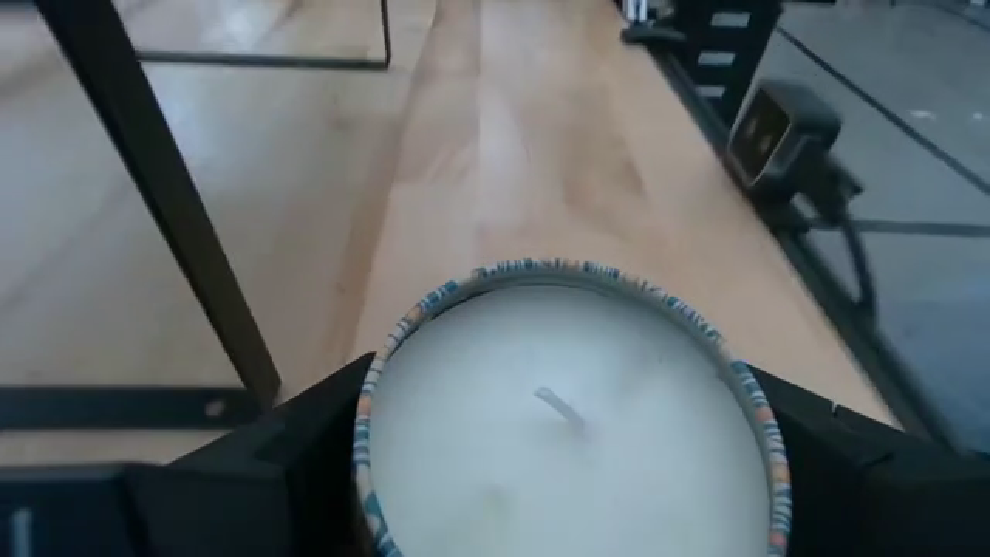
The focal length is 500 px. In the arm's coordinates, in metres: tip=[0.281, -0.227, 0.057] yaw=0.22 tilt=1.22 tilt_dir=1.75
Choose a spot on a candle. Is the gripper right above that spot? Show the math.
Candle: pixel (565, 418)
Where the gripper would land: (545, 370)
Offset right in the image ≈ -0.002 m
Offset up in the image ≈ -0.025 m
Image right, in the arm's axes = (cos(yaw), sin(yaw)) = (cos(0.22), sin(0.22)) = (0.976, 0.218)
Image up, in the arm's axes = (-sin(yaw), cos(yaw)) = (-0.218, 0.976)
Move = offset right × image right + offset up × image up = -0.002 × (0.976, 0.218) + (-0.025) × (-0.218, 0.976) = (0.003, -0.025) m
Goal = tip + move = (0.281, -0.227) + (0.003, -0.025) = (0.284, -0.252) m
Distance to move = √(0.003² + (-0.025)²) = 0.025 m
Lined up (within 0.02 m)? 0.025 ≥ 0.02, so no
